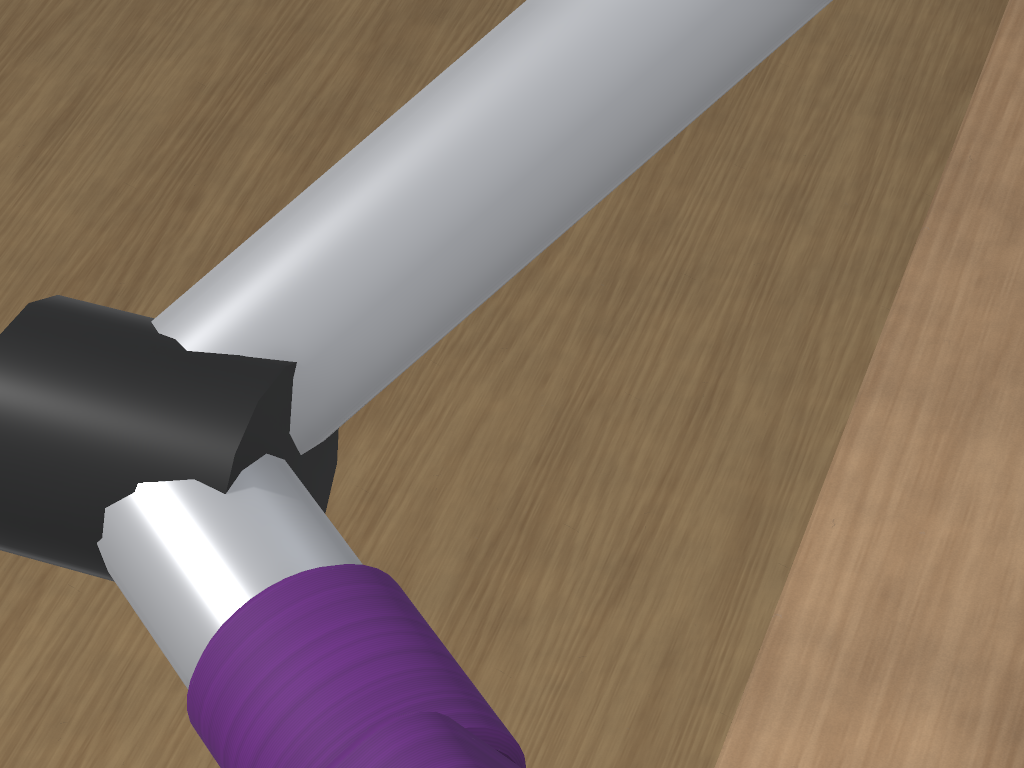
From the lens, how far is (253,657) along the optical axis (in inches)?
29.19

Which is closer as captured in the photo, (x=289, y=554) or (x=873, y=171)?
(x=289, y=554)

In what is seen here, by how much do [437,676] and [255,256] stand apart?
0.12 metres

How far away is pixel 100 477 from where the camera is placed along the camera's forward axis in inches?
30.85

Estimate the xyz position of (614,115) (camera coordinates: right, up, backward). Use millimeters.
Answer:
(24, 64, -805)

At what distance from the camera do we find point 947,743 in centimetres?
119.6

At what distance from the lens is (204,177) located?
9.620 feet

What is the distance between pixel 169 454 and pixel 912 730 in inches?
19.28

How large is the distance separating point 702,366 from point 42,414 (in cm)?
192.8

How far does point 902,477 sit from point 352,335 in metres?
0.55

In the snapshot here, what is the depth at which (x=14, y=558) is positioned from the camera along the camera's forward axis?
2.54 meters

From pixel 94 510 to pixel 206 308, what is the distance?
0.06 m

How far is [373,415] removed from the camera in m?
2.66

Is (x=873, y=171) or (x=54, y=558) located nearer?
(x=54, y=558)

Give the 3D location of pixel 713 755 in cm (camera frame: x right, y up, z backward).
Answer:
(14.0, -25.8, -235.0)

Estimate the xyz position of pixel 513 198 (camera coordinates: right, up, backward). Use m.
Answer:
(0.000, 0.044, -0.802)

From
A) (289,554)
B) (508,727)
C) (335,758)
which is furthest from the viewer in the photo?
(508,727)

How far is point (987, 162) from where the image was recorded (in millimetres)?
1482

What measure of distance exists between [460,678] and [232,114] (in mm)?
2299

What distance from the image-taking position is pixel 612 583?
8.188 ft

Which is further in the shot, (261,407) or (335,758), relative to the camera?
(261,407)

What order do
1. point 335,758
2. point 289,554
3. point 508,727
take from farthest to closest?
point 508,727 → point 289,554 → point 335,758

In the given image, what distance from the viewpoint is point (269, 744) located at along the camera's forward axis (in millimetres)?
733
